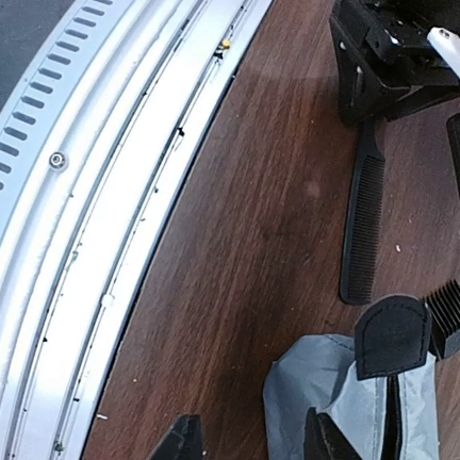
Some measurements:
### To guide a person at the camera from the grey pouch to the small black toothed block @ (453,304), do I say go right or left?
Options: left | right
right

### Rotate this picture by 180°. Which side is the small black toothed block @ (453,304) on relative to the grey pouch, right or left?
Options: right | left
left

